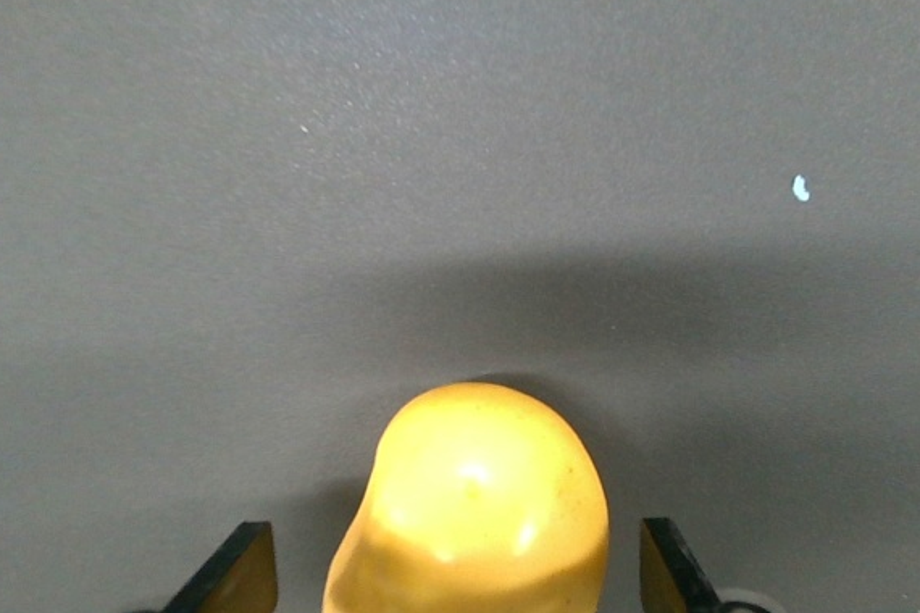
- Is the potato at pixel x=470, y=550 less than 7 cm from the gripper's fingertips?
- yes
